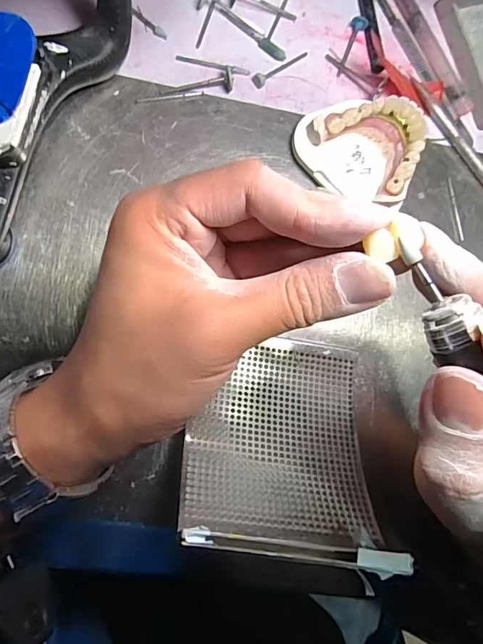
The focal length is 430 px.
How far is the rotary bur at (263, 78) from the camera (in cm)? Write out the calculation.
Opposite edges: (255, 87), (306, 52)
True span ≈ 4.1 cm
Apparent span = √((306 − 255)² + (87 − 52)²) = 62 px
Distance = focal length × true span ÷ apparent span = 430 × 4.1 ÷ 62 = 28.4 cm
